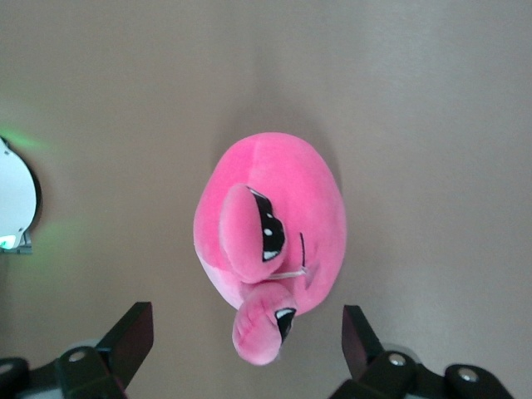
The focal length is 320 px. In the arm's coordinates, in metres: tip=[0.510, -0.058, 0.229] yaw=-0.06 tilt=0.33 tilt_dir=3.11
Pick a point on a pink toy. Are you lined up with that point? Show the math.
Pink toy: at (270, 229)
Going straight down, the gripper lands at: (277, 290)
Error right in the image ≈ 0.000 m
Error up in the image ≈ 0.043 m
Image right, in the arm's axes = (cos(yaw), sin(yaw)) = (cos(-0.06), sin(-0.06)) = (0.998, -0.060)
Image up, in the arm's axes = (-sin(yaw), cos(yaw)) = (0.060, 0.998)
Move = error right × image right + error up × image up = 0.000 × (0.998, -0.060) + 0.043 × (0.060, 0.998) = (0.003, 0.043) m
New position = tip + move = (0.510, -0.058) + (0.003, 0.043) = (0.513, -0.015) m
Distance to move = √(0.003² + 0.043²) = 0.043 m
Lined up (within 0.02 m)? 0.043 ≥ 0.02, so no
